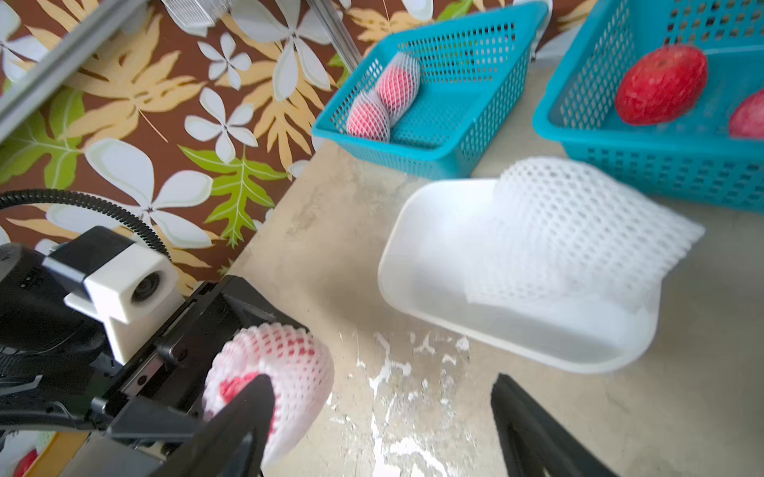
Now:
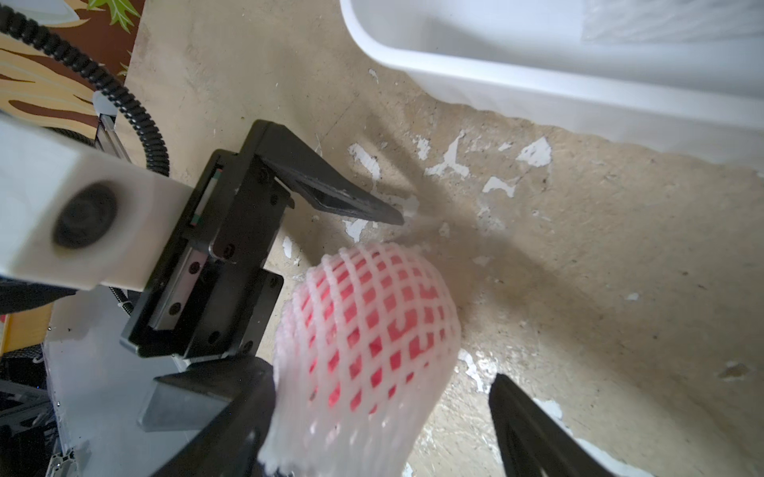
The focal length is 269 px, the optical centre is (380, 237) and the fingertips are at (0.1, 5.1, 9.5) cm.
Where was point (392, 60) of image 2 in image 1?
[397, 308]
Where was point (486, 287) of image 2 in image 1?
[447, 418]
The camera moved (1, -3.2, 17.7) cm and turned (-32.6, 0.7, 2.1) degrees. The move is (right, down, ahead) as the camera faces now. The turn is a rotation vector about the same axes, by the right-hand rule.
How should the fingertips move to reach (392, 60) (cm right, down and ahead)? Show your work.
In image 1: (397, 308)
Lens distortion: small, but non-square pixels can throw off triangulation
Depth: about 10.7 cm
Right of the camera: about 0.5 cm
Down from the camera: about -6.6 cm
Offset = (right, down, depth) - fingertips = (0.5, -6.6, 10.7) - (0.1, 5.1, 9.5) = (0.4, -11.7, 1.2) cm
Between the fingers? no
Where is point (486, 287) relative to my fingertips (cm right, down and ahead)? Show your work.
In image 1: (447, 418)
Lens distortion: small, but non-square pixels can throw off triangulation
Depth: about 15.0 cm
Right of the camera: about 5.9 cm
Down from the camera: about 2.6 cm
Offset = (right, down, depth) - fingertips = (5.9, 2.6, 15.0) - (0.1, 5.1, 9.5) = (5.8, -2.5, 5.5) cm
Between the fingers? no
